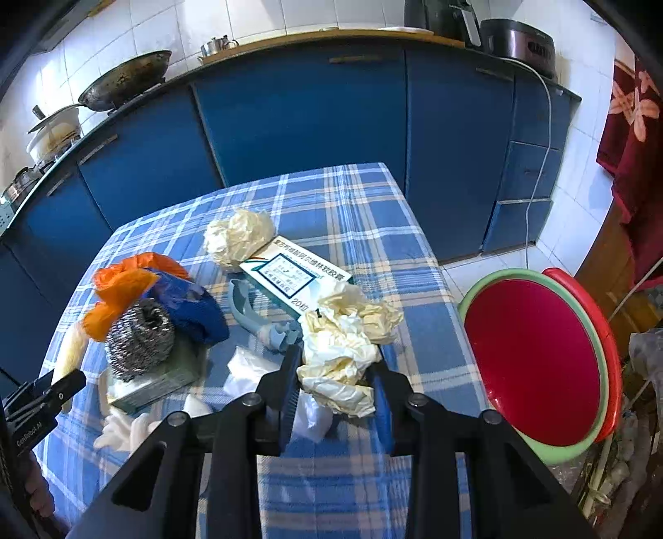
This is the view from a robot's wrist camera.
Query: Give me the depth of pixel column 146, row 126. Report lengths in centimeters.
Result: 36.2 cm
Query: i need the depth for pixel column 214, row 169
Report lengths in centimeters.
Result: 49.7 cm
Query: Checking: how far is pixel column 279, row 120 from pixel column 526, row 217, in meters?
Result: 0.980 m
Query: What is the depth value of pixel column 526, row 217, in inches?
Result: 31.4 in
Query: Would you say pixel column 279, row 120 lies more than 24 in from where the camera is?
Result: No
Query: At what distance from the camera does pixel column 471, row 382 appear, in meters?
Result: 0.140 m
